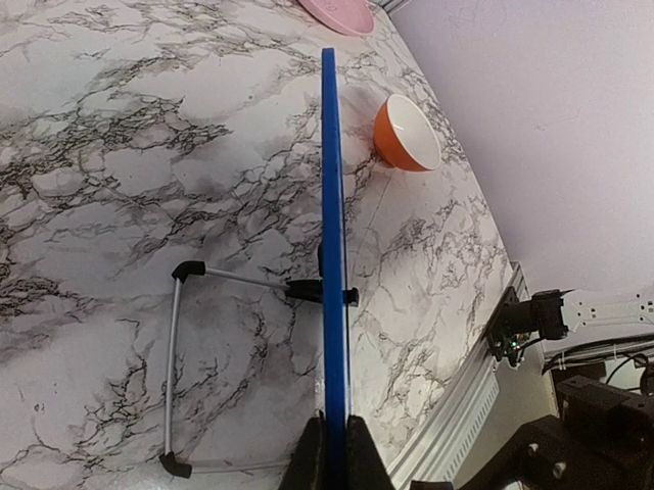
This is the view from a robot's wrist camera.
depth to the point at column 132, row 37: 24.9 centimeters
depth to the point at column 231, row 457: 22.2 centimeters
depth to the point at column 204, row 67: 30.0 centimeters
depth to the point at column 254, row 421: 24.4 centimeters
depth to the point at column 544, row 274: 72.7 centimeters
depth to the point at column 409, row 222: 46.2 centimeters
